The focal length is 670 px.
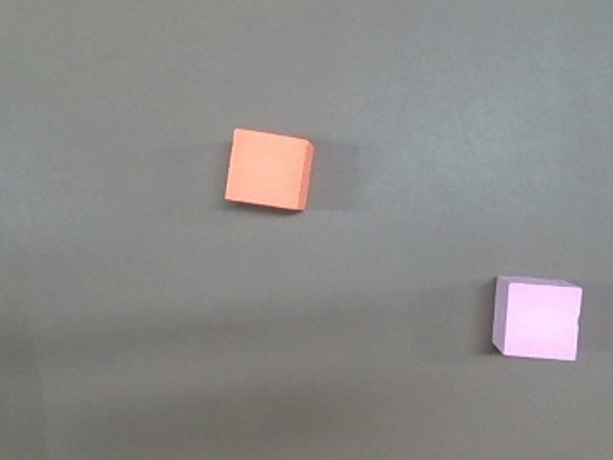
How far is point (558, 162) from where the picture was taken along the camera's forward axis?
0.591 m

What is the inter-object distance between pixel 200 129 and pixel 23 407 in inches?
12.74

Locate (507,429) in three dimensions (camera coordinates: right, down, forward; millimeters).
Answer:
(187, 186, 601)

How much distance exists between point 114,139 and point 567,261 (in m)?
0.431

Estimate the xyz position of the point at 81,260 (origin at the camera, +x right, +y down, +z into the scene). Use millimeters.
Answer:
(-214, 29, 638)

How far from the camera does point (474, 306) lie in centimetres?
60.1

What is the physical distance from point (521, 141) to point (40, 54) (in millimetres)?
449

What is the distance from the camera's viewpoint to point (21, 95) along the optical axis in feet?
2.097

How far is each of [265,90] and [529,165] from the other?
248mm

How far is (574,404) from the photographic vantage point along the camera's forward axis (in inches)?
23.39

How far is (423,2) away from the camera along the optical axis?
600 mm

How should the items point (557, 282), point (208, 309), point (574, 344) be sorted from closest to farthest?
point (574, 344) → point (557, 282) → point (208, 309)

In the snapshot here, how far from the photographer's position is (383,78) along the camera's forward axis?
605mm

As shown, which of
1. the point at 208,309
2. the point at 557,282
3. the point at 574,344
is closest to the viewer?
the point at 574,344

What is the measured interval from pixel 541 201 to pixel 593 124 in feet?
0.264

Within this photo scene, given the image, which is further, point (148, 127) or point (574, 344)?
point (148, 127)

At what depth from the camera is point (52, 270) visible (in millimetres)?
641

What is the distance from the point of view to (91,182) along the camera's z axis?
635 mm

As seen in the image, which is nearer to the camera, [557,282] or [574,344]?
[574,344]

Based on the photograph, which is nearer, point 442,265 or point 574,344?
point 574,344

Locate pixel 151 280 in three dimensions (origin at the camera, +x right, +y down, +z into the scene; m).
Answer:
(-0.146, 0.049, 0.631)

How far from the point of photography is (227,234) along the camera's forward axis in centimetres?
62.3

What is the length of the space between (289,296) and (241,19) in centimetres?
25.5
